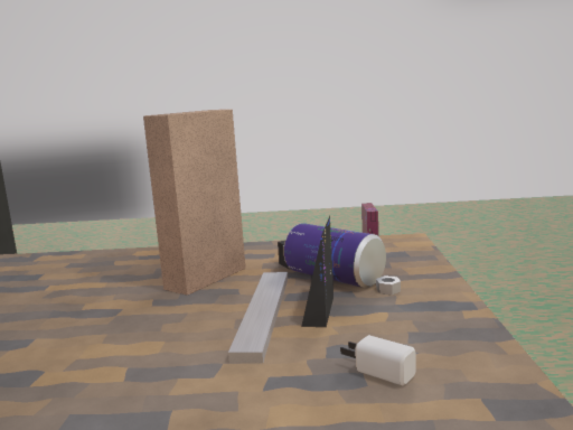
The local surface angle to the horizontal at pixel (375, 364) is 90 degrees.
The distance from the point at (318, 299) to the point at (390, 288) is 119 millimeters.
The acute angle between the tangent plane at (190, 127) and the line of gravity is 0 degrees.
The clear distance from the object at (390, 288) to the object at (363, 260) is 6 millimeters.
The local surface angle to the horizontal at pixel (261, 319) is 0 degrees.
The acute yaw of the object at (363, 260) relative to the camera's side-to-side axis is 43 degrees.
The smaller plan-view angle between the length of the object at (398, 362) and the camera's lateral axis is 39 degrees.
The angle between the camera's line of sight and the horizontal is 13 degrees.
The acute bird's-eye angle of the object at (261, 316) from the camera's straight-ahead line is 7 degrees.
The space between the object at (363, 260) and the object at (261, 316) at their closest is 12 millimeters.
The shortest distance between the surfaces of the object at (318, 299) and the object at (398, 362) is 70 millimeters.
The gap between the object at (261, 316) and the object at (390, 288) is 112 millimeters.
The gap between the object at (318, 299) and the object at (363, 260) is 19 millimeters.
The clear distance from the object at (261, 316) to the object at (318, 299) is 29 millimeters.
